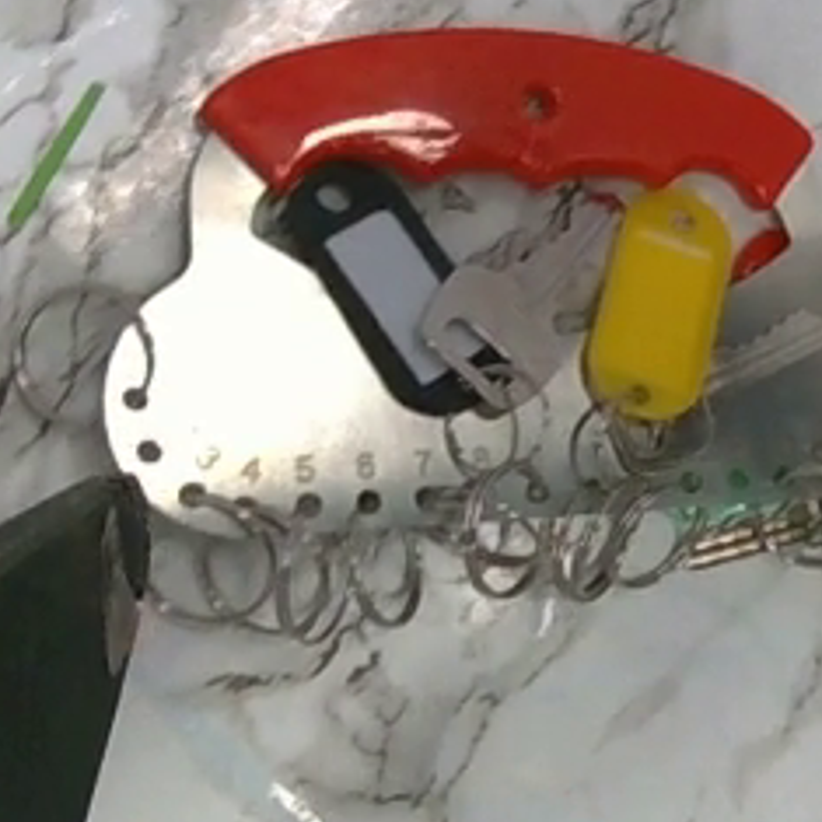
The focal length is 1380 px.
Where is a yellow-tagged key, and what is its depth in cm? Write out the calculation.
Location: (659, 295)
Edges: (598, 290), (720, 321)
Size in pixels = √((720 − 598)² + (321 − 290)²) = 126 px
Actual size ≈ 2.3 cm
Distance = focal length × actual size / size in pixels = 1380 × 2.3 / 126 = 25.2 cm
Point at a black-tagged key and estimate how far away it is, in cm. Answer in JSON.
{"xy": [369, 260], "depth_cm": 23.5}
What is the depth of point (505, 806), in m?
0.243
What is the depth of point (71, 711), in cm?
12.9
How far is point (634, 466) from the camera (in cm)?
25.2
